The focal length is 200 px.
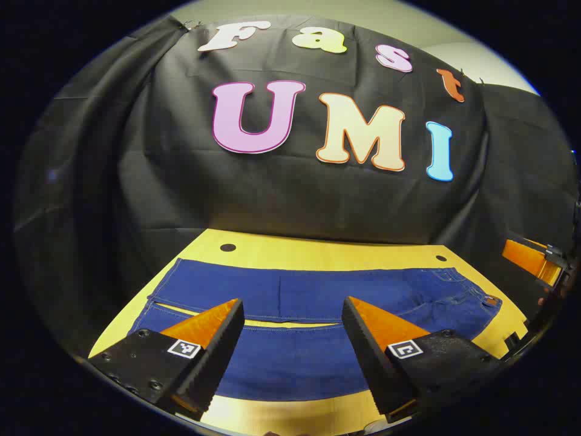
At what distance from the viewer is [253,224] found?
0.699m

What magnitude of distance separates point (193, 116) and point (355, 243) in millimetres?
823

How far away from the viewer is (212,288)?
386mm

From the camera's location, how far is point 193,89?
0.507m

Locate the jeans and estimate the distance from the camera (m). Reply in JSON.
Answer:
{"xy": [308, 297], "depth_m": 0.385}

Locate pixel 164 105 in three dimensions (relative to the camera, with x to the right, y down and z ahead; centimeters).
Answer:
(-50.4, -51.4, 52.1)

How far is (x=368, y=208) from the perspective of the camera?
66.4 centimetres

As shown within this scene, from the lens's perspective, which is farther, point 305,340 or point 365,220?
point 365,220

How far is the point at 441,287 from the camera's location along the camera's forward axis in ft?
1.284

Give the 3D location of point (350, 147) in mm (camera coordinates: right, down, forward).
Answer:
(200, -270, 589)

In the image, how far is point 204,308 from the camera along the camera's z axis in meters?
0.319

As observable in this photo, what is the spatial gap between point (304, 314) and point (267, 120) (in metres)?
0.630

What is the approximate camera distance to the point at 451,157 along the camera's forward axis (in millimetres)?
570

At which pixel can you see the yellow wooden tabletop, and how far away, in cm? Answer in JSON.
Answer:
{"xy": [320, 252], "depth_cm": 62.1}

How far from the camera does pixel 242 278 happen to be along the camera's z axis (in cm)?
43.9

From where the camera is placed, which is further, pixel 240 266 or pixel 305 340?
pixel 240 266

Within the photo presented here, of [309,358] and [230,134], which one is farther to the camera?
[230,134]

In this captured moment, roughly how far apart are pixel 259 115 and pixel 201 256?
0.541m

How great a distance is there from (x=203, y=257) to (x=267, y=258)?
19.5 cm

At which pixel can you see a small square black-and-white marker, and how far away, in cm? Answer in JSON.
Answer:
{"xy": [184, 347], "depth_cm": 6.1}
